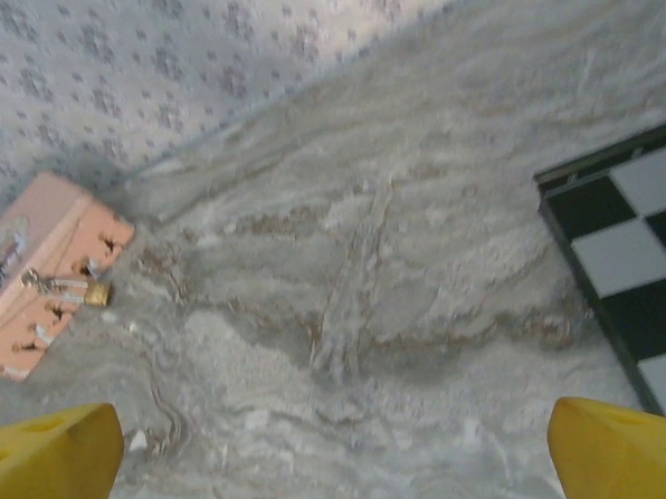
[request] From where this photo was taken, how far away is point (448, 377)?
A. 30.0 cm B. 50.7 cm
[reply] A
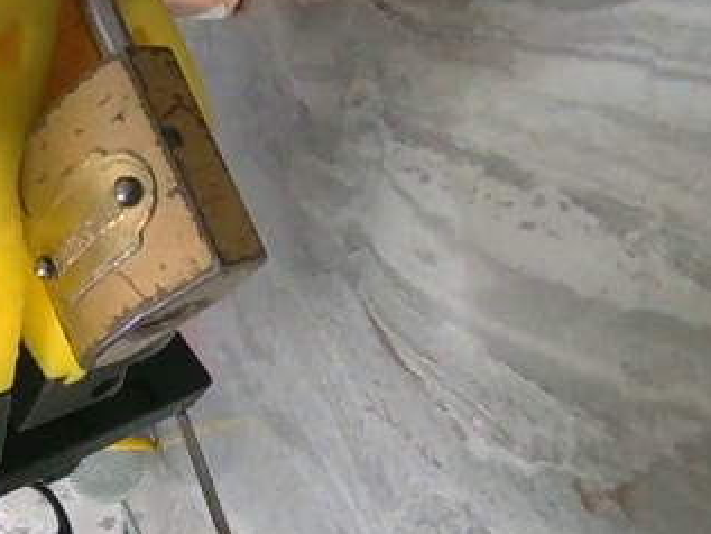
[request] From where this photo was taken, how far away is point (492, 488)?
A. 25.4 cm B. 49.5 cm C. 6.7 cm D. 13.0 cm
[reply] D
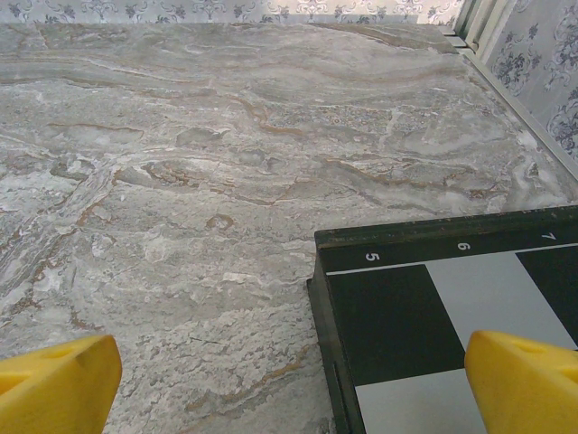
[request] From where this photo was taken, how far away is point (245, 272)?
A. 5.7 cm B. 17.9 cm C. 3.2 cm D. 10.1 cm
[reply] B
